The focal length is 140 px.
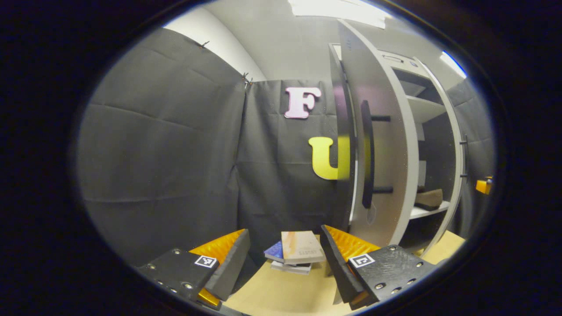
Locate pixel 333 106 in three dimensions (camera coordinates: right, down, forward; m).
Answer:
(0.419, -0.480, 1.016)

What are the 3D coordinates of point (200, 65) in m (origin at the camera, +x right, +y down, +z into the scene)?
(-0.541, -0.711, 0.612)

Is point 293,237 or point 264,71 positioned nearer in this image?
point 293,237

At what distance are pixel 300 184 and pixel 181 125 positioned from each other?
86.4cm

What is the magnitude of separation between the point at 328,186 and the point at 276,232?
56.4cm

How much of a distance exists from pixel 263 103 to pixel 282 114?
0.20m

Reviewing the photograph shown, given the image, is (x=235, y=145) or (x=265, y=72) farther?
(x=265, y=72)

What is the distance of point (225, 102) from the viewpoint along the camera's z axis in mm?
894

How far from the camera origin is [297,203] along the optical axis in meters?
0.96

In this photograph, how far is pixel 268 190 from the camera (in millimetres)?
985

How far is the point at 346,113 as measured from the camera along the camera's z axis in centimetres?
39.3

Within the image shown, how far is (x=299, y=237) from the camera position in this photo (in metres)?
0.70

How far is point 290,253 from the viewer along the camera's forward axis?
53.7cm

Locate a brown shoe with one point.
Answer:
(430, 198)

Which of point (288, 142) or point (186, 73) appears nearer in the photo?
point (186, 73)

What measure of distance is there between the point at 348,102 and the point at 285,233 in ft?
2.74

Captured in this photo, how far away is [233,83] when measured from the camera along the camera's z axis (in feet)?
3.20

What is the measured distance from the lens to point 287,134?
1.01 metres
